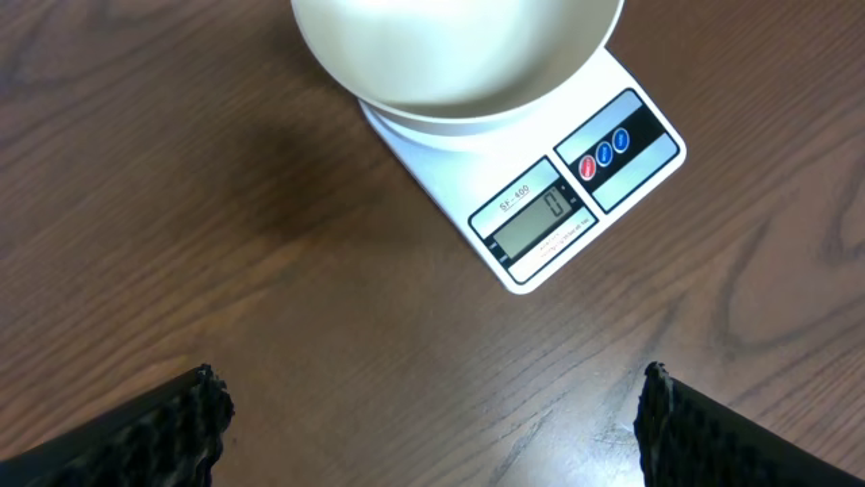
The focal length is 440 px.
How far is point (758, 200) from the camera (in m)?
0.296
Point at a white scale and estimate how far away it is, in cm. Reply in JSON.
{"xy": [533, 183], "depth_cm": 28.6}
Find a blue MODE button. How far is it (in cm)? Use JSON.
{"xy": [619, 135], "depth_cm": 28.9}
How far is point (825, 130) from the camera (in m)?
0.300
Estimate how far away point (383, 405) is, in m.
0.290
